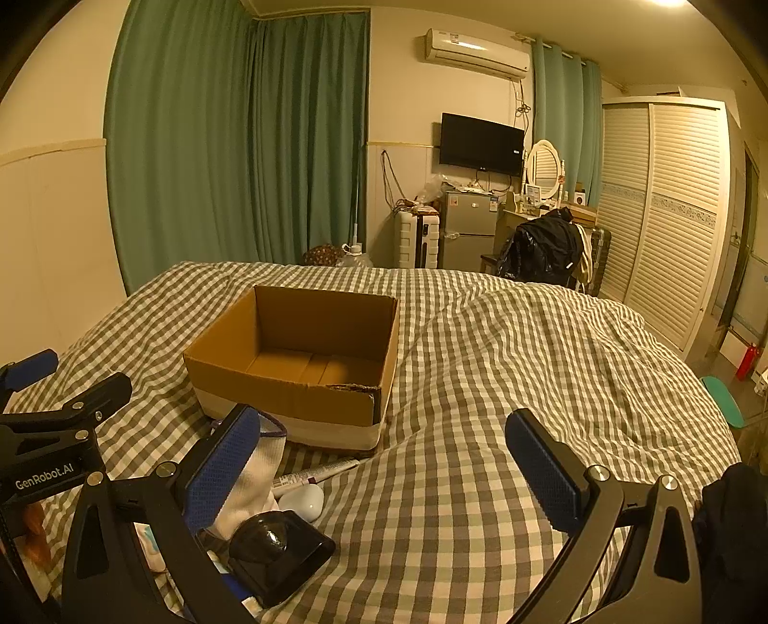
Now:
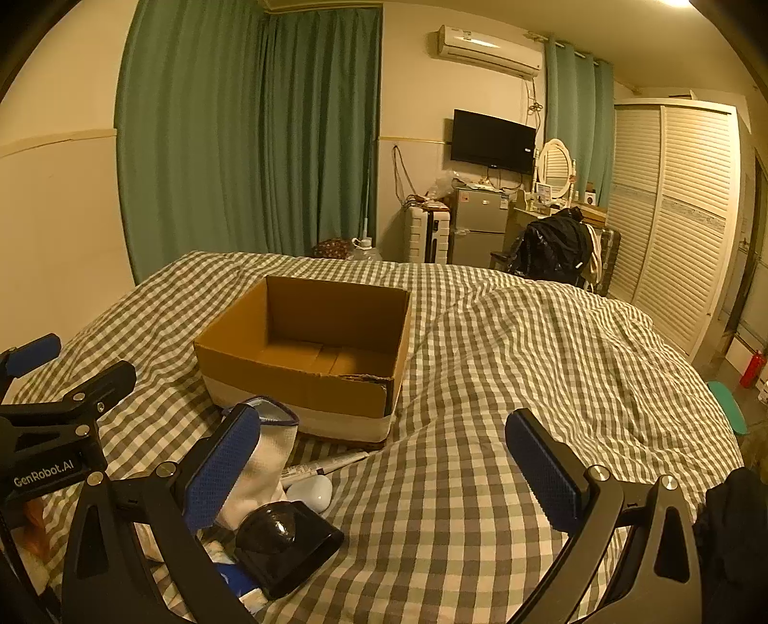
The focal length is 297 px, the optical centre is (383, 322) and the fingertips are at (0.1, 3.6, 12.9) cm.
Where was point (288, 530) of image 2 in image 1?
[280, 540]
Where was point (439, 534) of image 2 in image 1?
[428, 541]
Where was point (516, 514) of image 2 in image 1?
[505, 521]
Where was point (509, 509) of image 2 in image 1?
[498, 515]
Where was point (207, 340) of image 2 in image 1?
[197, 352]
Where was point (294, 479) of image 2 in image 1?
[285, 489]
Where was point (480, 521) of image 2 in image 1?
[469, 528]
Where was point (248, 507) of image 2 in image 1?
[240, 517]
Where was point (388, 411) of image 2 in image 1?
[377, 419]
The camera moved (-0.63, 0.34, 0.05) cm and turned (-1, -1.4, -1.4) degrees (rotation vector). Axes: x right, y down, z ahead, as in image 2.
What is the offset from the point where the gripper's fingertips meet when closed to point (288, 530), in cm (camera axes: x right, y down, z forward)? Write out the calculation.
In image 1: (280, 540)
Lens distortion: too large to triangulate
Depth by eye ≈ 15.5 cm
Right of the camera ≈ -6.4 cm
Down from the camera ≈ 14.0 cm
Offset = (right, down, depth) − fingertips = (-6.4, 14.0, 15.5) − (0.1, 3.6, 12.9) = (-6.5, 10.4, 2.6) cm
If I closed now, would that point be between the fingertips? no
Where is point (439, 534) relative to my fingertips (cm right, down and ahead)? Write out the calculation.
In image 1: (428, 541)
Lens distortion: too large to triangulate
Depth by eye ≈ 14.3 cm
Right of the camera ≈ 3.3 cm
Down from the camera ≈ 12.7 cm
Offset = (right, down, depth) − fingertips = (3.3, 12.7, 14.3) − (0.1, 3.6, 12.9) = (3.2, 9.1, 1.4) cm
If I closed now, would that point be between the fingertips? no
